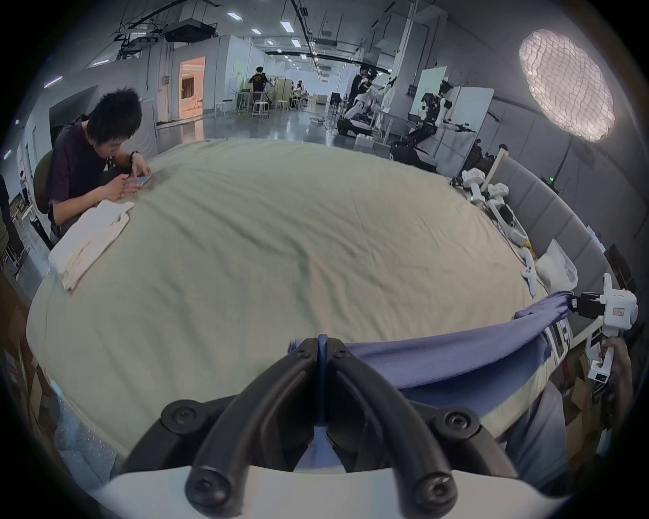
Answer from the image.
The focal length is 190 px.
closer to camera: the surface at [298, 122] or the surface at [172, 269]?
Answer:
The surface at [172, 269]
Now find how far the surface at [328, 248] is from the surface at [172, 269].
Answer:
279 mm
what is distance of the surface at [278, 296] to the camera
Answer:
265 mm
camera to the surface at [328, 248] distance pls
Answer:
348 mm
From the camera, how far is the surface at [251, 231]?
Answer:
344 mm
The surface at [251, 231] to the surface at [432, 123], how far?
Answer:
2892 mm
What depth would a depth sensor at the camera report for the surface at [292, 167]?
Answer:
583 mm
